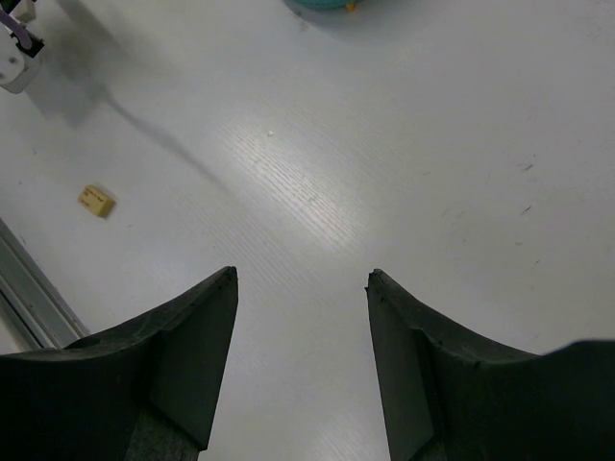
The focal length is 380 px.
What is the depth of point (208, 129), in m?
0.386
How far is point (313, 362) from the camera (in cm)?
33.3
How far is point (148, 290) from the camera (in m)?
0.377
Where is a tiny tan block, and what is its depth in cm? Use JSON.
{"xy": [92, 197], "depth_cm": 39.4}
